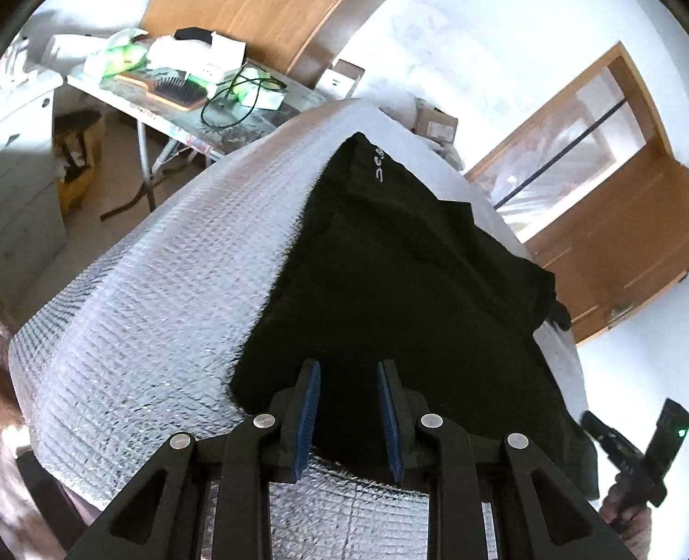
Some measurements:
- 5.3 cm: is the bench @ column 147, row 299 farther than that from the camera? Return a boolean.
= True
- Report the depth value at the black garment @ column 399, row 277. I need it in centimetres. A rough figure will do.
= 20
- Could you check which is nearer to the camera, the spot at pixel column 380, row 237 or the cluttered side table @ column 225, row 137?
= spot at pixel column 380, row 237
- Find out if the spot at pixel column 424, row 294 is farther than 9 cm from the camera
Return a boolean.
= True
